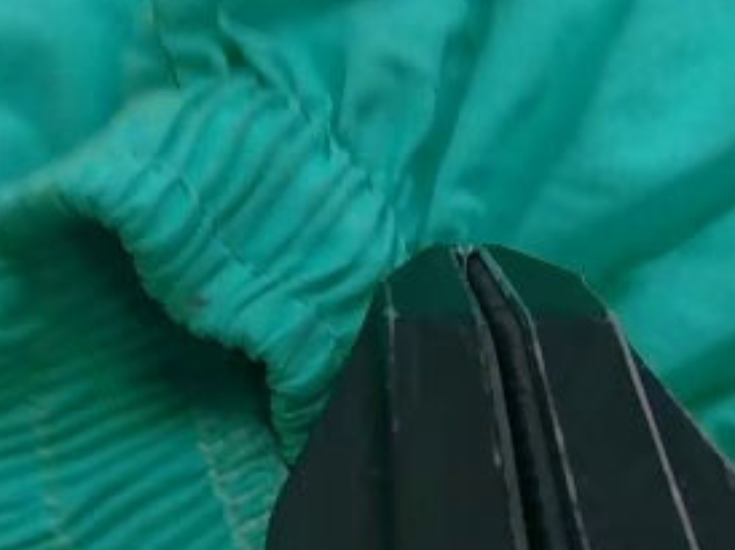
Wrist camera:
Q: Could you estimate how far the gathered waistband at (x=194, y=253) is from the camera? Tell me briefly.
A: From the viewpoint of this photo, the gathered waistband at (x=194, y=253) is 9.1 centimetres away.
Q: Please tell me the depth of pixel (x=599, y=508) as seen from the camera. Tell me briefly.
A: The camera is separated from pixel (x=599, y=508) by 6.3 centimetres.
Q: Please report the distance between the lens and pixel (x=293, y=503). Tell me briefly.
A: Seen from the camera, pixel (x=293, y=503) lies at a depth of 6.6 centimetres.
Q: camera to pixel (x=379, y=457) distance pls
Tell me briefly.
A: The distance between the lens and pixel (x=379, y=457) is 6.7 centimetres.
